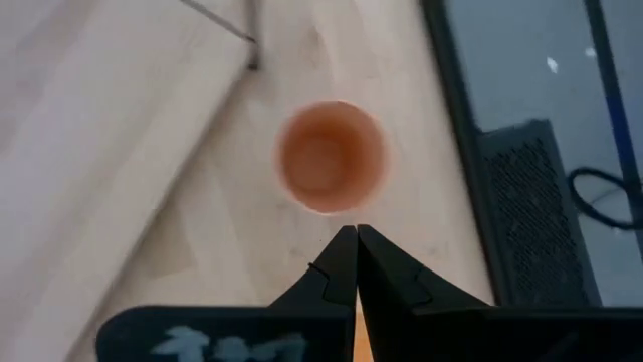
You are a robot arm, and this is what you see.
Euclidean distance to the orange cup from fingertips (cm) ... 23.1
